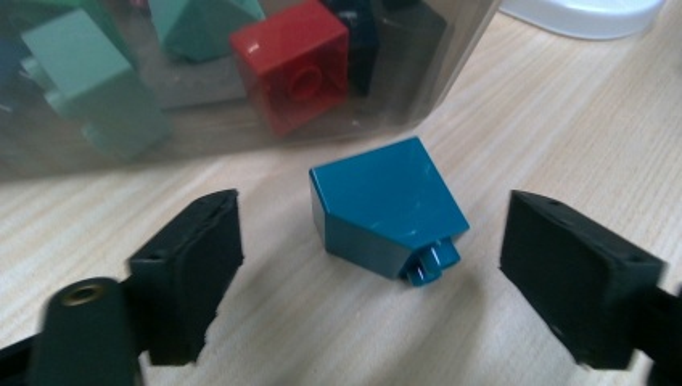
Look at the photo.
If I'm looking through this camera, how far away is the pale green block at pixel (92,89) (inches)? around 3.5 inches
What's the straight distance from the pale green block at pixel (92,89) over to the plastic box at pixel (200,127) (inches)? around 1.2 inches
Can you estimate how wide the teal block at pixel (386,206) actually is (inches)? around 1.5 inches
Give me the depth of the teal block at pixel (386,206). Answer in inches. around 3.4 inches
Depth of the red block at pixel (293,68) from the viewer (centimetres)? around 9.5 centimetres
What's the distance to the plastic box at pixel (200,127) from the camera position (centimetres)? around 11.1 centimetres
